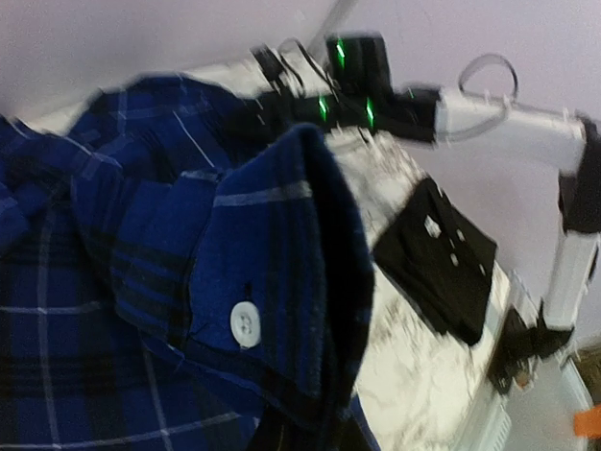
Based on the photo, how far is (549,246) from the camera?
1.857 ft

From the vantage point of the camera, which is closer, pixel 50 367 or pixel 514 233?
pixel 50 367

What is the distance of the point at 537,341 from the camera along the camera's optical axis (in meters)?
0.432

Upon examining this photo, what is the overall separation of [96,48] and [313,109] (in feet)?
1.025

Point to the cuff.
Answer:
[281,272]

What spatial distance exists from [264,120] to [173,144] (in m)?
0.119

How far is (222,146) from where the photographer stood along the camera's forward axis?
1.339 feet

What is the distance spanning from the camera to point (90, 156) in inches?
11.84

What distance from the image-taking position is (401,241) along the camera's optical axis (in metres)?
0.471

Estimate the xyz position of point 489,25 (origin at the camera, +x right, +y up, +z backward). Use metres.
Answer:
(0.355, 0.382, -0.461)

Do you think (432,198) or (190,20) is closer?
(190,20)

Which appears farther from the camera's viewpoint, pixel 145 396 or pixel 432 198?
pixel 432 198

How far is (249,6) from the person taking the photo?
470 mm

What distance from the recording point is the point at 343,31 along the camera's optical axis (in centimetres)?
66.8

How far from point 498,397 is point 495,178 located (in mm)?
436

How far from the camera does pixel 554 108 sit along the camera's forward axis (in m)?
0.450

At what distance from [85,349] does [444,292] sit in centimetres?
45.8

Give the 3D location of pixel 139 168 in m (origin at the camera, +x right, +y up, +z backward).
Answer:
(-0.187, 0.067, -0.341)
